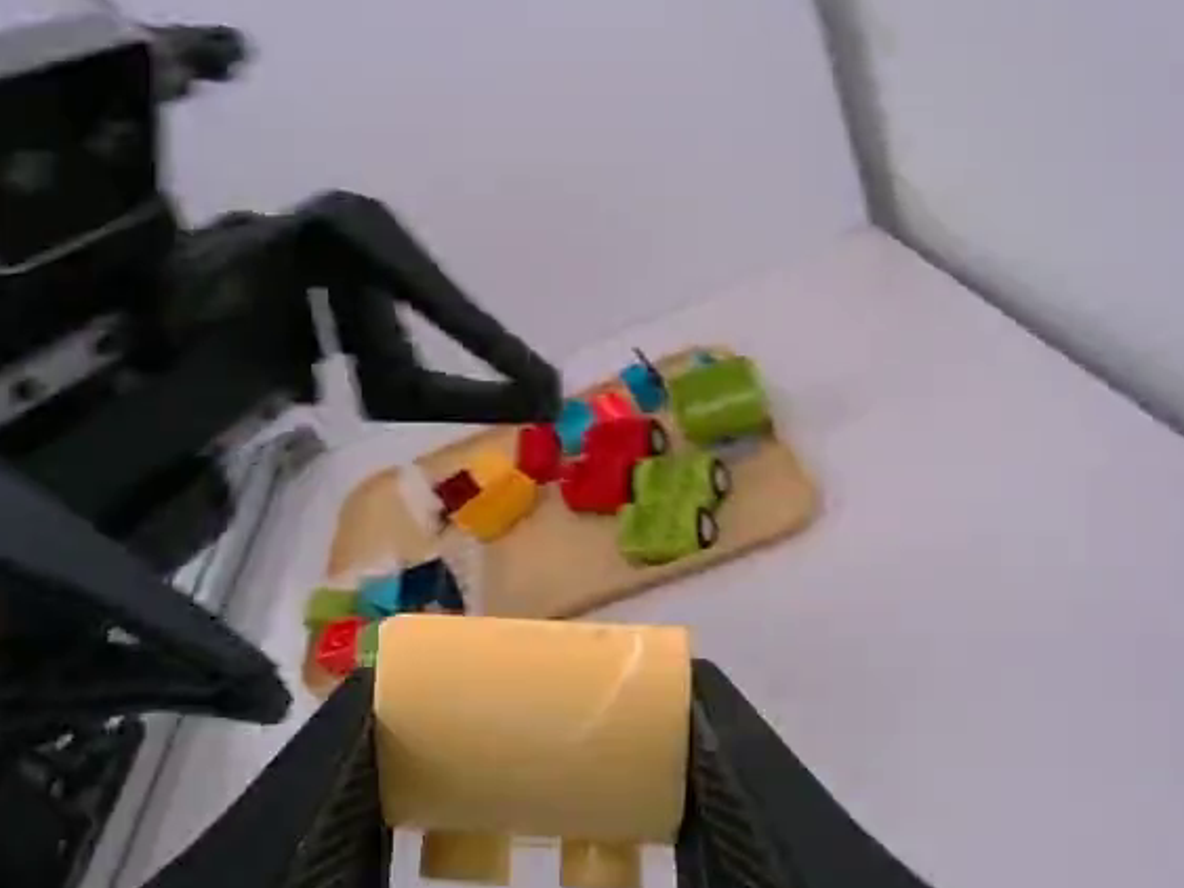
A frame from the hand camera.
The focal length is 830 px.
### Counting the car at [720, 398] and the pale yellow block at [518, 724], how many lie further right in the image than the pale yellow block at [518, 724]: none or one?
One.

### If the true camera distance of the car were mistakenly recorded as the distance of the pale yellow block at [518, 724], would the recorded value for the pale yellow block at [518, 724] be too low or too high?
Too high.

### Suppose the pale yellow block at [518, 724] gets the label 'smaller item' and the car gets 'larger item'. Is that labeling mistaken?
No.

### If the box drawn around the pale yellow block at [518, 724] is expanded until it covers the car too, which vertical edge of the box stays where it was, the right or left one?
Left.

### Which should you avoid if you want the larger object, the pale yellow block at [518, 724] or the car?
The pale yellow block.

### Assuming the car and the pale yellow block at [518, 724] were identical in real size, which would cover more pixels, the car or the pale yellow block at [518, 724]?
The pale yellow block.

